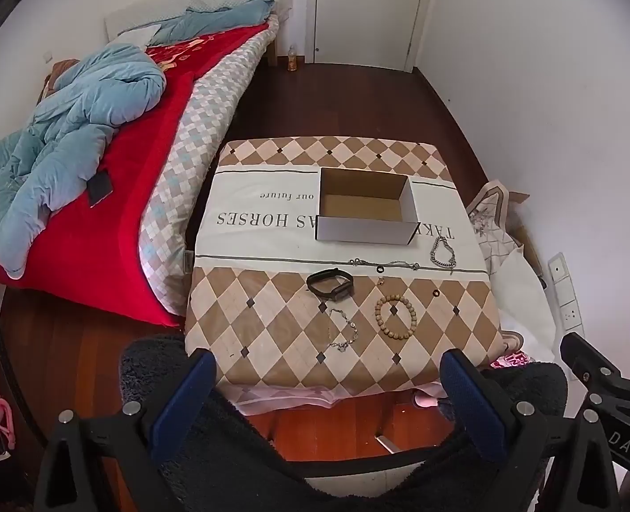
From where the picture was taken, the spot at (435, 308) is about 0.439 metres away.
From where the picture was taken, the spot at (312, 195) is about 0.554 metres away.
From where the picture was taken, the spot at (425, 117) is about 1.529 metres away.
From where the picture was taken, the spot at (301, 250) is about 0.489 metres away.
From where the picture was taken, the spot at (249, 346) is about 0.403 metres away.
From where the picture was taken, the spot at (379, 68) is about 1.921 metres away.
